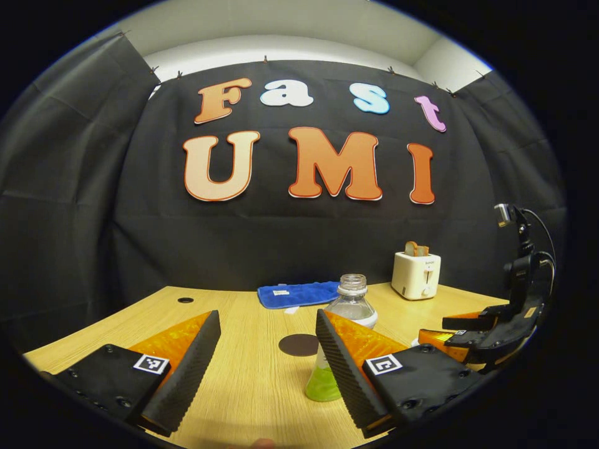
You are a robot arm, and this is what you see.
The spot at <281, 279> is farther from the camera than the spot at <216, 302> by 164 millimetres.
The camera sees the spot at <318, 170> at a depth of 701 millimetres.
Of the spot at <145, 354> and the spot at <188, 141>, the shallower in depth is the spot at <145, 354>.
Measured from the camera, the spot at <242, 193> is 677 millimetres away.
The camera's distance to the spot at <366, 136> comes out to 713 millimetres.
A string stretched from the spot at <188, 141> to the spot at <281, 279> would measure 713 millimetres.
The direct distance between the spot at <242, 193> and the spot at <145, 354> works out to 666 millimetres.
